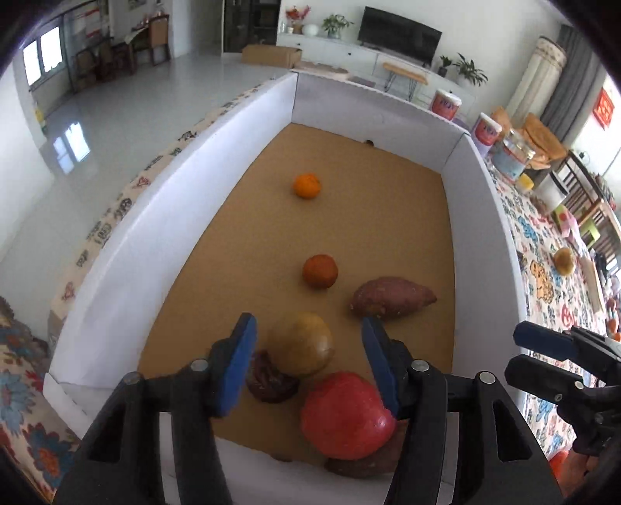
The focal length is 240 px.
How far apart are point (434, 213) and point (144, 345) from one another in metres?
0.389

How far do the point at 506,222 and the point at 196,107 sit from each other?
2018mm

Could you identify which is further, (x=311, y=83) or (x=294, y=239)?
(x=311, y=83)

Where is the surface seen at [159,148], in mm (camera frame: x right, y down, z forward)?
(-924, -679, 1174)

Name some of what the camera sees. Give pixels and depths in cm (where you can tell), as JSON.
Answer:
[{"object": "yellow-brown round fruit", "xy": [301, 344], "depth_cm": 13.2}, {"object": "sweet potato", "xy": [392, 297], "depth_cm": 19.8}, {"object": "white-walled box", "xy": [186, 194], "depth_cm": 18.1}, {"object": "red pomegranate", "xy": [346, 416], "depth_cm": 12.0}, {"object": "dark wrinkled fruit", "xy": [270, 383], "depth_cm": 15.6}, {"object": "glass jar", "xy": [512, 155]}]

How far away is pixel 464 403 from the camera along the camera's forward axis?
6.5 centimetres

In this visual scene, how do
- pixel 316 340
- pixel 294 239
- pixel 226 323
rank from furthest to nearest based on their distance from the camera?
1. pixel 294 239
2. pixel 226 323
3. pixel 316 340

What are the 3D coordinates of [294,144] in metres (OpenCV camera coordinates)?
(-0.020, -0.174, 0.342)

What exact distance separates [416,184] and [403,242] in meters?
0.130

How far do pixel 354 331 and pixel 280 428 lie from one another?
11.0 cm

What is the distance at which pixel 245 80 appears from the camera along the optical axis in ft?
5.881

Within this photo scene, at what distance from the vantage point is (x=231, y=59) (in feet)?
7.296

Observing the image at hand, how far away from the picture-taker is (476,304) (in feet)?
0.652

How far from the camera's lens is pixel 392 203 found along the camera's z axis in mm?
306

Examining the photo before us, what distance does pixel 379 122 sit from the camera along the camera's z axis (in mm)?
335

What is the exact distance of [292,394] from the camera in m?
0.162

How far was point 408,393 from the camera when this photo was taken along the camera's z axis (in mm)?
71

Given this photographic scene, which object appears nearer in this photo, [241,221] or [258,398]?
[258,398]
